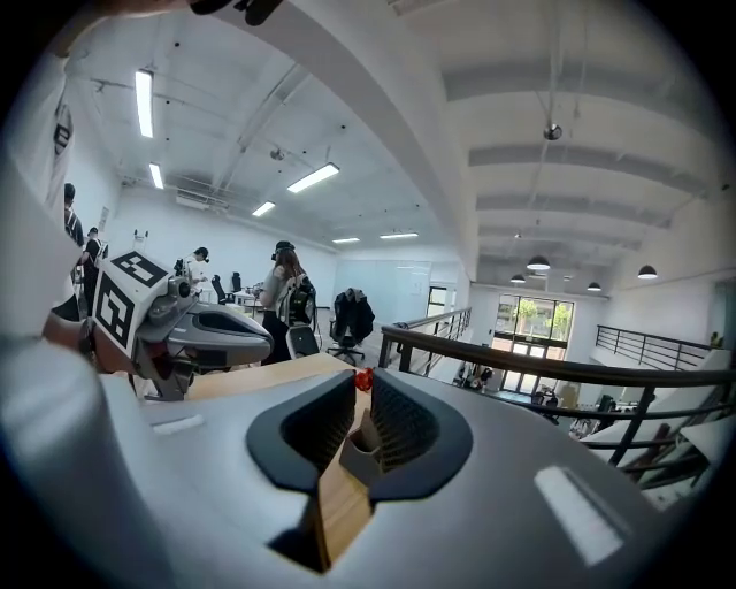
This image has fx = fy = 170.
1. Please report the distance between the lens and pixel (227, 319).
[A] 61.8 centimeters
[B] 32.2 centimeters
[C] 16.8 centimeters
C
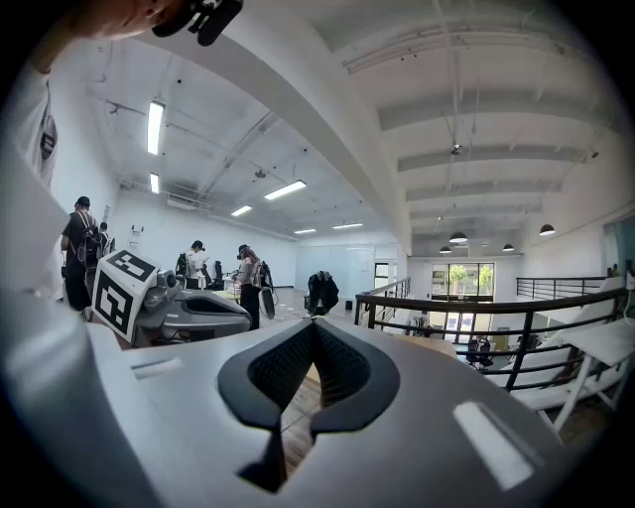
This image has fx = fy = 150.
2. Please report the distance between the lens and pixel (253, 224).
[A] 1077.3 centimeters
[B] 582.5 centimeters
B
